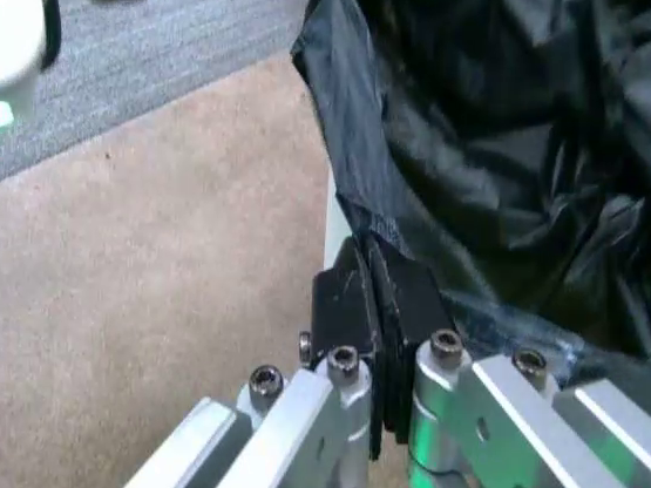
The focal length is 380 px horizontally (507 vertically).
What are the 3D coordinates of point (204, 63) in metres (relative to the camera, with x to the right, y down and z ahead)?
(-0.228, -0.253, 0.714)

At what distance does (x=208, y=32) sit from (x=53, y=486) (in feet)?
2.14

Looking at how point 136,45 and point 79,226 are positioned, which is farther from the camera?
point 136,45

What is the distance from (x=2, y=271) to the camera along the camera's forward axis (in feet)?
1.40

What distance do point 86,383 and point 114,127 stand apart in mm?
316

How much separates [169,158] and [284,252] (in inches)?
8.15

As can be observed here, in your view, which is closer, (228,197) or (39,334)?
(39,334)

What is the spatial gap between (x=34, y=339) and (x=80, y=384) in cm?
6.7

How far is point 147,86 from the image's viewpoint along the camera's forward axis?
2.112ft

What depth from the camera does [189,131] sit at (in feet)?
2.00

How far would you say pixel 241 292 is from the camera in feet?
1.61

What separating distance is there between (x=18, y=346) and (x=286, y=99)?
0.51 meters

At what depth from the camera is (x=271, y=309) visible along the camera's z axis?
48.8 centimetres

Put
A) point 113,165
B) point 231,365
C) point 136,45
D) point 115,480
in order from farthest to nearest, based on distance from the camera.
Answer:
1. point 136,45
2. point 113,165
3. point 231,365
4. point 115,480

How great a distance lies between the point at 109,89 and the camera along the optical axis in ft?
2.02

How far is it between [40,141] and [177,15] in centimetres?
35.8

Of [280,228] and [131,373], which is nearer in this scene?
[131,373]

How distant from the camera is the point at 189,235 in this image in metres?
0.51

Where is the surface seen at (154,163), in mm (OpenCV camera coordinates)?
(-253, -89, 556)

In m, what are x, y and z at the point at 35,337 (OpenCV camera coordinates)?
(-0.315, 0.076, 0.403)

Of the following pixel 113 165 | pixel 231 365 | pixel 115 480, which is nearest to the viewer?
pixel 115 480

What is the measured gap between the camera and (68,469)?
35.5cm

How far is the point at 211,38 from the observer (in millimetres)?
766
